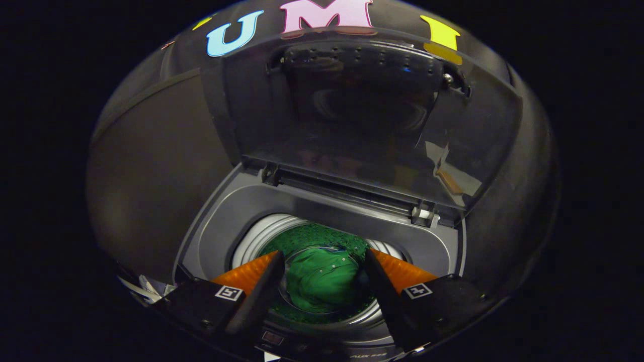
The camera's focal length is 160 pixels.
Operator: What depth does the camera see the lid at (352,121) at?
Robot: ~17.3 cm
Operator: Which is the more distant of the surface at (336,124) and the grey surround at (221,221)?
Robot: the grey surround at (221,221)
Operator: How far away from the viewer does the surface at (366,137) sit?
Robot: ~18.3 cm
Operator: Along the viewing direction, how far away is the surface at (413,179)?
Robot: ~20.7 cm
